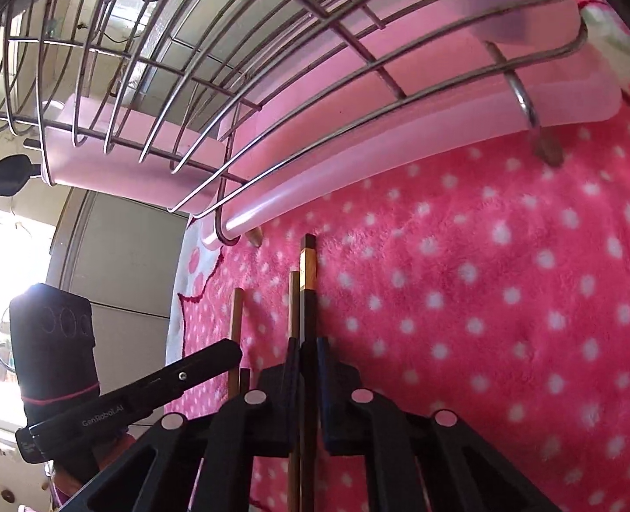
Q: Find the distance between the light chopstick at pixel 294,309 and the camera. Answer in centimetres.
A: The light chopstick at pixel 294,309 is at a depth of 13.7 centimeters.
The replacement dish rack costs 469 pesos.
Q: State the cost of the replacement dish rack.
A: The replacement dish rack costs 469 pesos.
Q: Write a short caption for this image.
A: A gripper meets chopsticks on a dotted pink cloth beside a wire rack.
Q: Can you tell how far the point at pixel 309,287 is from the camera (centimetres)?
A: The distance between the lens and the point at pixel 309,287 is 13.5 centimeters.
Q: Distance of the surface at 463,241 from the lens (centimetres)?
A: Judging by eye, the surface at 463,241 is 8.7 centimeters from the camera.
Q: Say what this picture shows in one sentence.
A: A black gripper is positioned at some slender chopstick-like sticks on a polka-dot cloth, next to a wire dish rack.
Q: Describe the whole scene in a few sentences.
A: A black gripper reaches over a bright pink cloth with pale polka dots, where several thin sticks that look like chopsticks are lying. A metal wire rack with a pink plastic tray under it stands at the top of the view. Bright light and part of another black device appear at the left.
